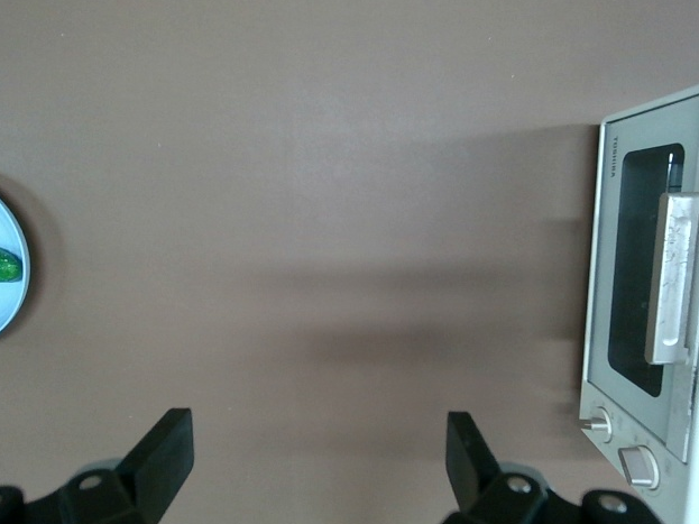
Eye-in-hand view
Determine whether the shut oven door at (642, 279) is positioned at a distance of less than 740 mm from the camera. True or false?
true
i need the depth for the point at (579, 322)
521 mm
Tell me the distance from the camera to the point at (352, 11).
484 mm
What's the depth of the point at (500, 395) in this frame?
539 mm
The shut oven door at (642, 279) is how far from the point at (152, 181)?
534 mm
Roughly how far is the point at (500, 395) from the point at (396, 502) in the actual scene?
198 mm
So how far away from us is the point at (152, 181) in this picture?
518 mm
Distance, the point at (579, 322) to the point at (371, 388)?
268 mm
